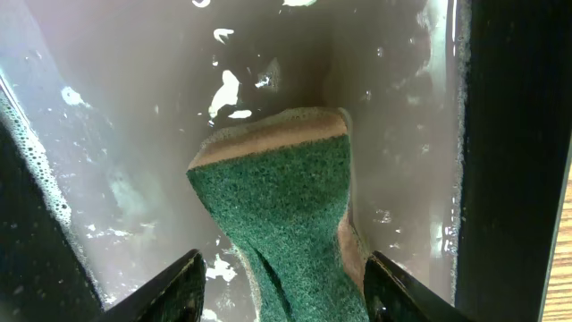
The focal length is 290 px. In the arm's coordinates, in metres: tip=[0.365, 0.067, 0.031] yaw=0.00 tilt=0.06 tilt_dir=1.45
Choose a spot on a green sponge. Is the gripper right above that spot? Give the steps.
Green sponge: pixel (278, 187)
Going straight down, the gripper lands at: (282, 266)
Error right in the picture ~ -0.002 m
Error up in the picture ~ 0.028 m
Picture right, in the arm's axes = (cos(yaw), sin(yaw)) = (cos(0.00), sin(0.00)) = (1.000, 0.000)
Picture up, in the arm's axes = (-sin(yaw), cos(yaw)) = (0.000, 1.000)
Move = error right * picture right + error up * picture up = -0.002 * (1.000, 0.000) + 0.028 * (0.000, 1.000) = (-0.002, 0.028) m
New position = tip + move = (0.365, 0.067) + (-0.002, 0.028) = (0.363, 0.095) m
Length of the move = sqrt((-0.002)**2 + 0.028**2) = 0.028 m
Lined up (within 0.02 m)? 0.028 >= 0.02, so no
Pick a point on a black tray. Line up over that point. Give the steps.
Black tray: pixel (509, 134)
Going straight down, the gripper lands at: (282, 266)
Error right in the picture ~ 0.072 m
Error up in the picture ~ 0.042 m
Picture right, in the arm's axes = (cos(yaw), sin(yaw)) = (cos(0.00), sin(0.00)) = (1.000, 0.000)
Picture up, in the arm's axes = (-sin(yaw), cos(yaw)) = (0.000, 1.000)
Move = error right * picture right + error up * picture up = 0.072 * (1.000, 0.000) + 0.042 * (0.000, 1.000) = (0.072, 0.042) m
New position = tip + move = (0.365, 0.067) + (0.072, 0.042) = (0.437, 0.109) m
Length of the move = sqrt(0.072**2 + 0.042**2) = 0.083 m
Lined up to begin with (within 0.02 m)? 0.083 >= 0.02, so no
